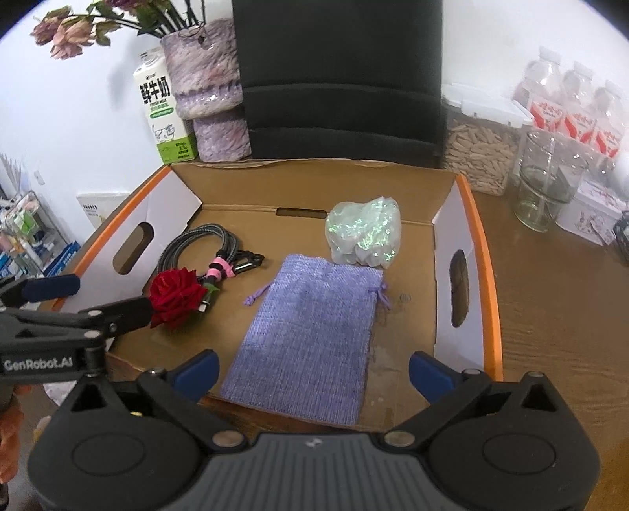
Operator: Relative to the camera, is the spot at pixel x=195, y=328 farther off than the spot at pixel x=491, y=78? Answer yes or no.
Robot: No.
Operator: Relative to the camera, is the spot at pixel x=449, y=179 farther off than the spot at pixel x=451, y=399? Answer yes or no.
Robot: Yes.
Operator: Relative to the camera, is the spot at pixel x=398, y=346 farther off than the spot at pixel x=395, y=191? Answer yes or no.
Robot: No.
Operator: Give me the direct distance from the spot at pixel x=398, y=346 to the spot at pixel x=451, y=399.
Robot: 14.6cm.
